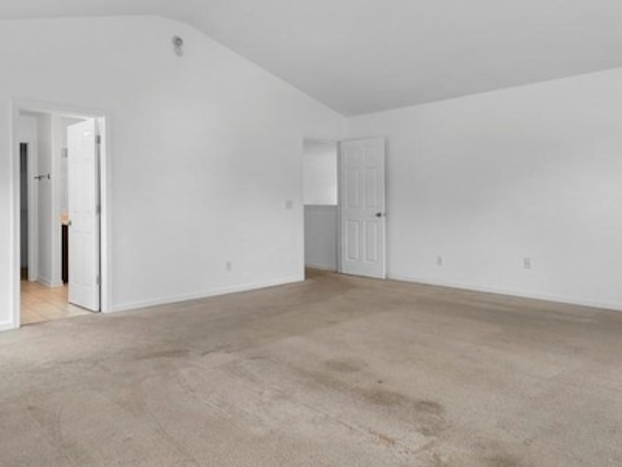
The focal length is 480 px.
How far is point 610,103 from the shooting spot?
16.0ft

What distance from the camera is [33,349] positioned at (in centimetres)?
378

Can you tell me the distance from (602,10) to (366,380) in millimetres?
3569

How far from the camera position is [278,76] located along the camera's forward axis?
20.9 ft

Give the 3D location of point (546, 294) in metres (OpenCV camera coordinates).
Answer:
(2.67, 0.67, 5.50)

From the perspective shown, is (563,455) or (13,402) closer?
(563,455)

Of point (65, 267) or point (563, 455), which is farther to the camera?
point (65, 267)

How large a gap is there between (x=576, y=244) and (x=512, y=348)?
84.3 inches

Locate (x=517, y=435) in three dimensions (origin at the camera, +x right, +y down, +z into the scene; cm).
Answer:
(100, 97, 240)

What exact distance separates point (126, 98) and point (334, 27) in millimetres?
2298

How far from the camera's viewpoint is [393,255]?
7.06 meters

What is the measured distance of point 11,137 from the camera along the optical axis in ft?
14.0

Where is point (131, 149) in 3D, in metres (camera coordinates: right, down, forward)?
(-1.90, -0.89, 5.08)

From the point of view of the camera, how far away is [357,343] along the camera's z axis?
391cm

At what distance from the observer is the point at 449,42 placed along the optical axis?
4848 mm

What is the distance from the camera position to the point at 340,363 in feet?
11.2

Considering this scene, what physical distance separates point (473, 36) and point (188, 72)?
3.13 metres

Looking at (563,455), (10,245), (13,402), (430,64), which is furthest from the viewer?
(430,64)

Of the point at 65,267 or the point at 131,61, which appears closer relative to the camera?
the point at 131,61

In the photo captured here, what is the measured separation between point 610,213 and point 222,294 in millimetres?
4364

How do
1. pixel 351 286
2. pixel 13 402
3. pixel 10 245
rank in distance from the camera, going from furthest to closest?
pixel 351 286
pixel 10 245
pixel 13 402

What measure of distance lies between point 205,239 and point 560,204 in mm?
4053

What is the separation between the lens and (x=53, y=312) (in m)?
5.05
